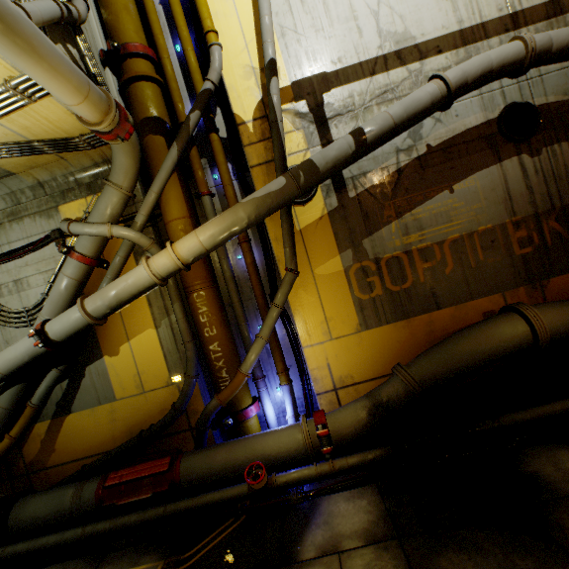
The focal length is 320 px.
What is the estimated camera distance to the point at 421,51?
676 cm

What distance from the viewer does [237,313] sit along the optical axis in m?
6.90

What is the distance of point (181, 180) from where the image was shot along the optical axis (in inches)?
268

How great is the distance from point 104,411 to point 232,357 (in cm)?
318

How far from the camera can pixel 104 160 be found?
22.5ft

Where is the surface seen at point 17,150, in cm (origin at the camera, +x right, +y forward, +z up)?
(-481, 575, 239)

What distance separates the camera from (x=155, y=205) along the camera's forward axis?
6677 millimetres

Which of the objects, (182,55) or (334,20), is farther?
(182,55)

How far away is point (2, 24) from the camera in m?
3.23

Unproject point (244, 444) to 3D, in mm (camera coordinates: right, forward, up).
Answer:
(-735, 5756, -2980)

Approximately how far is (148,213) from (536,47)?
756cm

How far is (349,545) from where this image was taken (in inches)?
152

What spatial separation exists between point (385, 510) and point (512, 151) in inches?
281

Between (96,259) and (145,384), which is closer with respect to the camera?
(96,259)

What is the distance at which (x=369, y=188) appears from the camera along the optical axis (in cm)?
678

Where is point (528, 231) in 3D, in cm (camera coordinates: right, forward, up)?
(508, 667, 109)

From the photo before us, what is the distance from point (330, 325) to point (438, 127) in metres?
4.71

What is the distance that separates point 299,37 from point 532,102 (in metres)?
5.01

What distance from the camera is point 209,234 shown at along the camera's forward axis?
5.66 meters

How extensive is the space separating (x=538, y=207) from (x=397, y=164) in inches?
120
